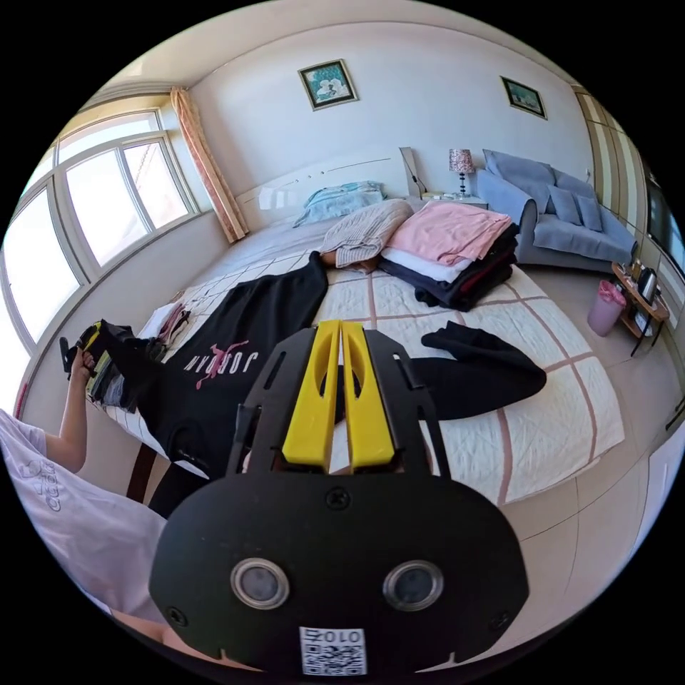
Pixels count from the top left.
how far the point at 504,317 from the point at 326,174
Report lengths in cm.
229.8
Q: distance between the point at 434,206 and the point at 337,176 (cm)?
183.4
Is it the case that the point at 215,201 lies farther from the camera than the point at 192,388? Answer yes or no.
Yes
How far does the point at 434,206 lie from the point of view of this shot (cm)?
51.3
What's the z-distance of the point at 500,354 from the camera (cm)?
23.6
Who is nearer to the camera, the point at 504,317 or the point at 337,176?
point at 504,317
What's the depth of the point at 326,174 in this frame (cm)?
166.0
